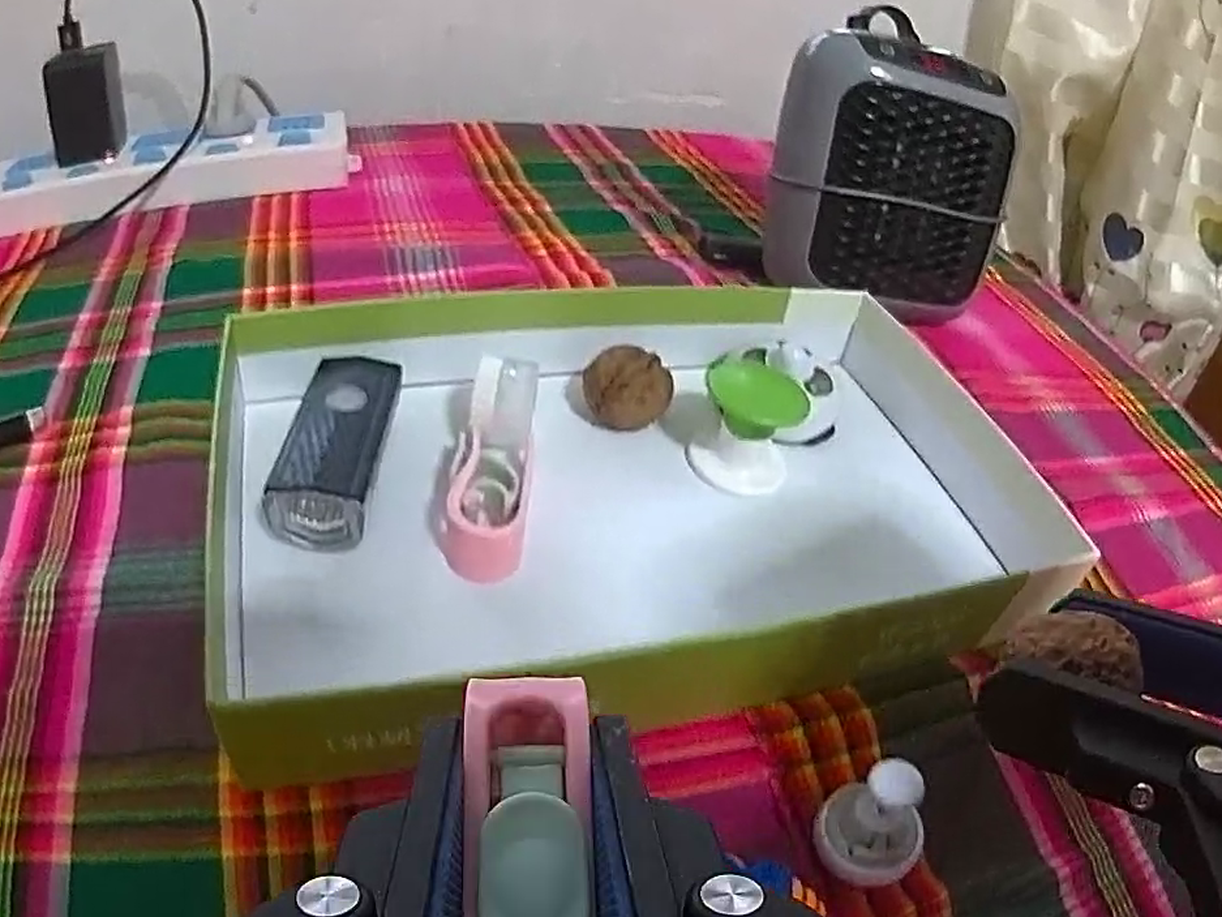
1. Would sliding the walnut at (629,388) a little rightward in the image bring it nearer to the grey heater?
Yes.
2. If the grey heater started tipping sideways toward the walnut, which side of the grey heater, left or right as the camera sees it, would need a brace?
Left.
